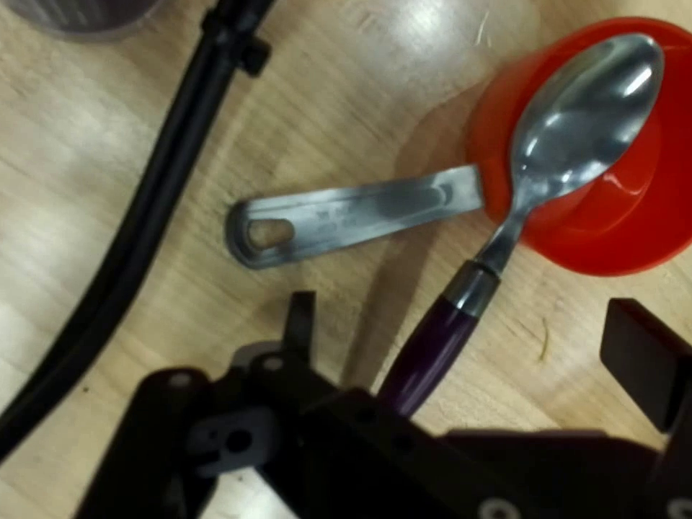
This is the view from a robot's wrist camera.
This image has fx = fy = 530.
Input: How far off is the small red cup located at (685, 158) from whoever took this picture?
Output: 16.7 centimetres
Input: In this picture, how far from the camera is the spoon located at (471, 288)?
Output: 14.8 centimetres
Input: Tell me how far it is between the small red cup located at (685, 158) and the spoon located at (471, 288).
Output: 8.7 centimetres
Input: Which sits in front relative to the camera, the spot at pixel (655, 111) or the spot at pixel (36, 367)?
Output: The spot at pixel (36, 367)
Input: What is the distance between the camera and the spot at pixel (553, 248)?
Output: 16.4 centimetres
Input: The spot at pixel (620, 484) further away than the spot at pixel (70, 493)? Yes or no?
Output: No
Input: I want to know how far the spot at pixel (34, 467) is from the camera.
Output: 15.4 centimetres
